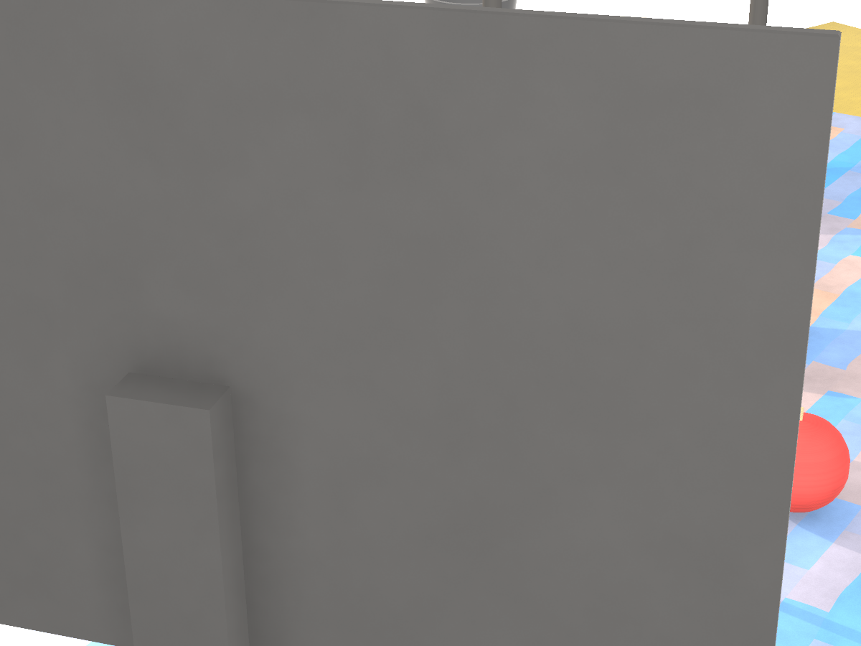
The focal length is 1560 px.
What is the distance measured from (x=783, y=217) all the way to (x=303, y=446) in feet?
0.87

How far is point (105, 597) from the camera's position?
851 mm

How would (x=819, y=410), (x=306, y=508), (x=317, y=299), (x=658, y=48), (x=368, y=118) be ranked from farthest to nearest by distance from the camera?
(x=819, y=410), (x=306, y=508), (x=317, y=299), (x=368, y=118), (x=658, y=48)

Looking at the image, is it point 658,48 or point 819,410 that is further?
point 819,410

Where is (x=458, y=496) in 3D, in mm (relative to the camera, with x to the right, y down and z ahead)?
(13, 84, 755)

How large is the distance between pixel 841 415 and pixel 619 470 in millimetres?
637

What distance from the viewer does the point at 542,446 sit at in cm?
72.9

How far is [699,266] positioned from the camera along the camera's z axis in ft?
2.19

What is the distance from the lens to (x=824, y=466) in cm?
113.1

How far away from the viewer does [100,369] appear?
78.6cm

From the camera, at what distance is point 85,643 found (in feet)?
3.40

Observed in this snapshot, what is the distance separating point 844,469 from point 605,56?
1.950 ft

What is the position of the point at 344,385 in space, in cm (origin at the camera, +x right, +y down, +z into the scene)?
(-4.1, 3.0, 74.7)

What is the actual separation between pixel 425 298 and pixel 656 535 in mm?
156

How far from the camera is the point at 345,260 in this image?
71.8 centimetres

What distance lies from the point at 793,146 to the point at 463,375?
18.7 cm

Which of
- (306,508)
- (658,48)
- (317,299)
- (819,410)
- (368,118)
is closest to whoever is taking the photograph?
(658,48)

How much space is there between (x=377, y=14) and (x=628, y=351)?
0.606 ft

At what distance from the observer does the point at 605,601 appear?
2.480 feet

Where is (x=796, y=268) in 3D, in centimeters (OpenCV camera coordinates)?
(15.4, -2.3, 65.6)

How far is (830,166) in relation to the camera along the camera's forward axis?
184.8 cm

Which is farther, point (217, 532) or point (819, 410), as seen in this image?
point (819, 410)

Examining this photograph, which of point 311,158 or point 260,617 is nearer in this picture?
point 311,158
